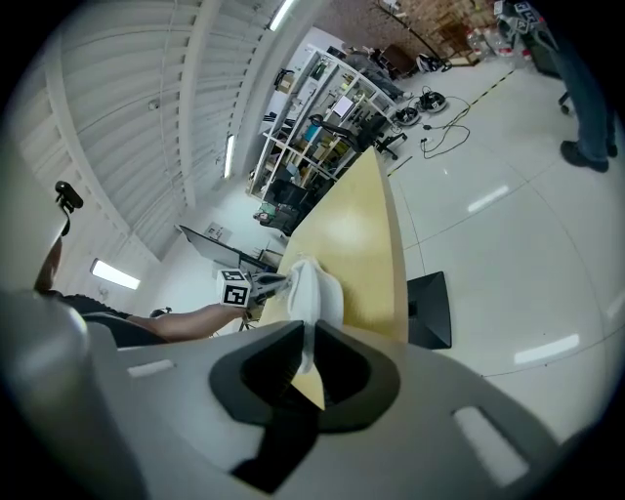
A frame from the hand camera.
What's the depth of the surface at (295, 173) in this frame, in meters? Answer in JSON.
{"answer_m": 2.705}

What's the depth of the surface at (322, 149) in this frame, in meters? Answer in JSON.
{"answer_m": 2.605}

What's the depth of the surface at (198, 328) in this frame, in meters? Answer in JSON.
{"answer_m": 0.302}

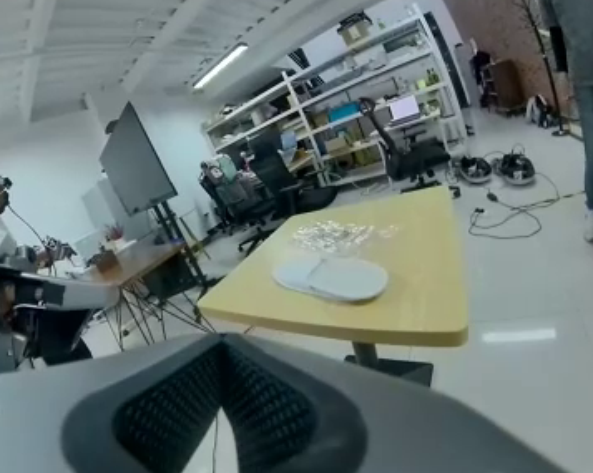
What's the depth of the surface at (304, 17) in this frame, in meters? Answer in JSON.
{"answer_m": 3.024}

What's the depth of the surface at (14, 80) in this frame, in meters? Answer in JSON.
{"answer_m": 1.200}

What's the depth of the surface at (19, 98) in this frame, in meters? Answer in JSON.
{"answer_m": 1.461}

